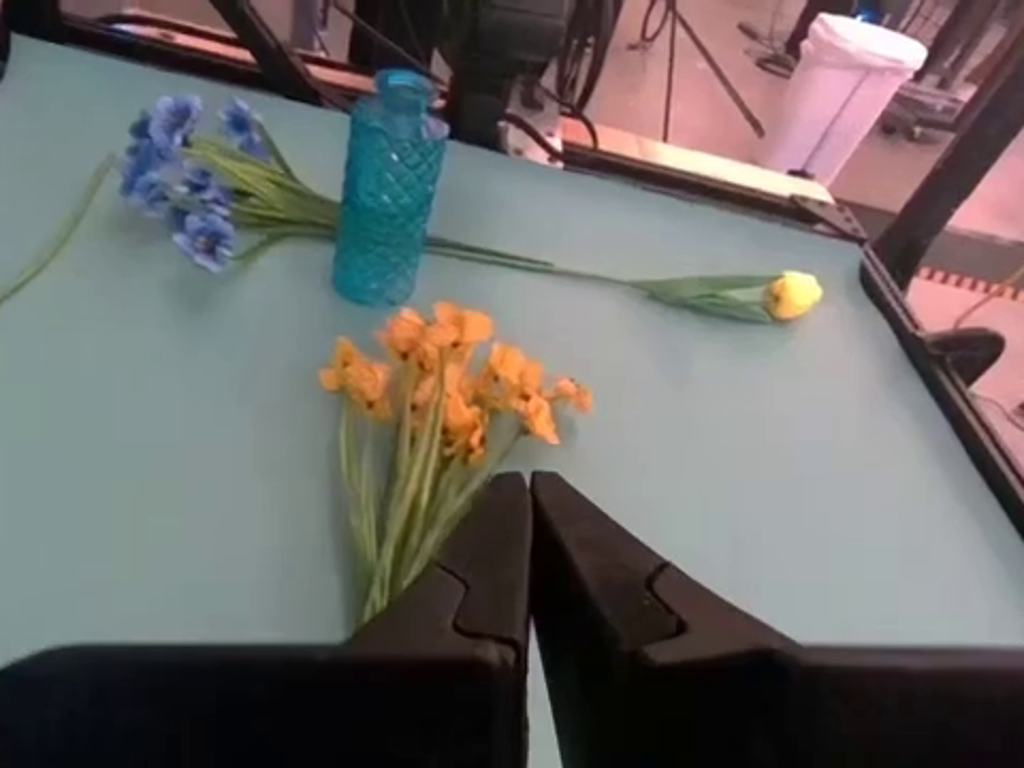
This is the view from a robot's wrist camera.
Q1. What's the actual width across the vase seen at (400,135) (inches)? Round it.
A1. 2 inches

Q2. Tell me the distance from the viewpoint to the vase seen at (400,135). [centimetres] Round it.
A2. 37 centimetres

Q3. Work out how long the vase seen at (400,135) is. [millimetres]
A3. 137 millimetres

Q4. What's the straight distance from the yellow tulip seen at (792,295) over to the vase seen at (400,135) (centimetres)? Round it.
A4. 33 centimetres

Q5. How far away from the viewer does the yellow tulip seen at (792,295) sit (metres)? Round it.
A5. 0.52 metres

